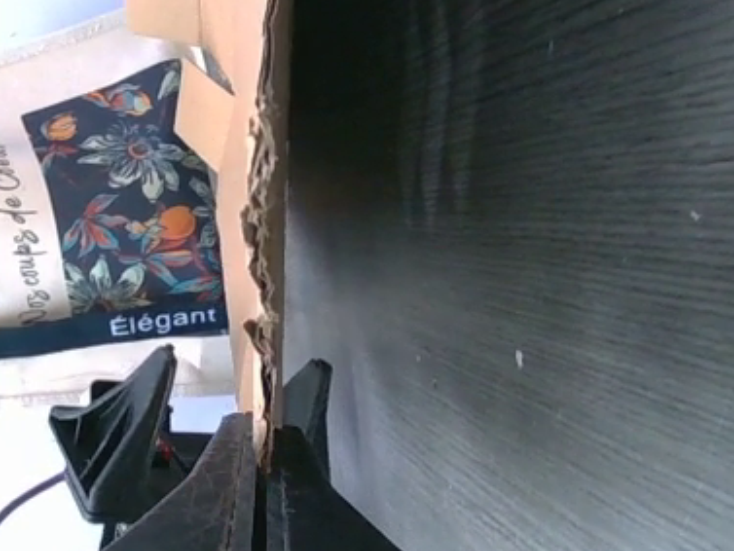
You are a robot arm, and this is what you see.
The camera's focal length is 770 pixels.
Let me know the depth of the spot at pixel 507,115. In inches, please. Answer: about 7.9 inches
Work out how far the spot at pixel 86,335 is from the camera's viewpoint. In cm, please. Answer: about 58.9 centimeters
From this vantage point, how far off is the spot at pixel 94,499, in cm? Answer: about 32.6 centimeters
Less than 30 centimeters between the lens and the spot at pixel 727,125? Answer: yes
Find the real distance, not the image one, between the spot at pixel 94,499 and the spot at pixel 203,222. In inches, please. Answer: about 12.4 inches
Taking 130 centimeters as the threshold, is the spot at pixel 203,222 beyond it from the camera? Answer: no
